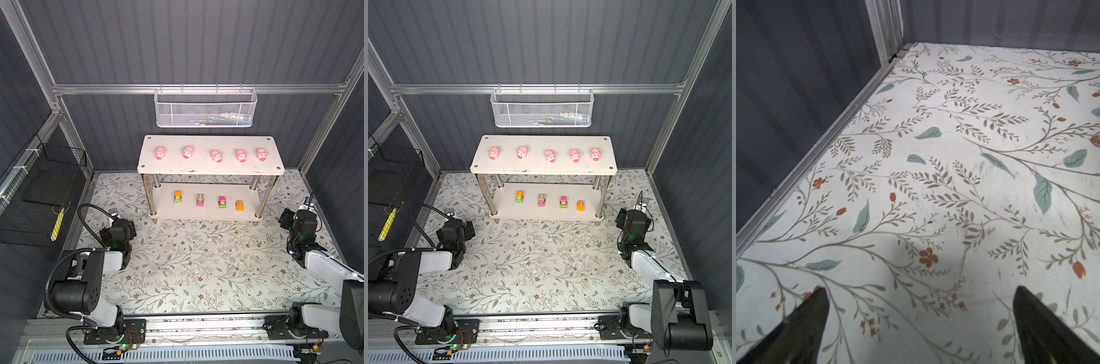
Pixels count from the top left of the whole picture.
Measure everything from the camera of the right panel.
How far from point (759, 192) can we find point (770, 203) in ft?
0.060

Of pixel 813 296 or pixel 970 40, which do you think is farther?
pixel 970 40

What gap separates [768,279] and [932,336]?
0.452 feet

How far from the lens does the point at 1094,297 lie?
134 millimetres

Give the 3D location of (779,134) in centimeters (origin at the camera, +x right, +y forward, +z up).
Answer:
(-18.5, 27.5, 5.9)

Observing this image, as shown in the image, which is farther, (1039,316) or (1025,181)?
(1025,181)

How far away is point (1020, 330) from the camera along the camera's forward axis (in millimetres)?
88

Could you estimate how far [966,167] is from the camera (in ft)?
0.674

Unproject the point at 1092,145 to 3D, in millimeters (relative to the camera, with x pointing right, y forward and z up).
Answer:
(175, 202, 35)

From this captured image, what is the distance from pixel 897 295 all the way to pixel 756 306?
11.0 centimetres

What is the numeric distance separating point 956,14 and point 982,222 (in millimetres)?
366

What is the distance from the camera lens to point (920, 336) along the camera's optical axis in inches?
5.29

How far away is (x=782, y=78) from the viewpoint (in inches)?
10.36

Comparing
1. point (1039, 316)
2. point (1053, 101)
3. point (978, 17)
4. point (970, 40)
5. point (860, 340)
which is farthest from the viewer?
point (970, 40)

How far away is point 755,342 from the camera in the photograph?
145 mm

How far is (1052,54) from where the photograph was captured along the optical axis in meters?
0.302

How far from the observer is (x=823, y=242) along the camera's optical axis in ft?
0.593
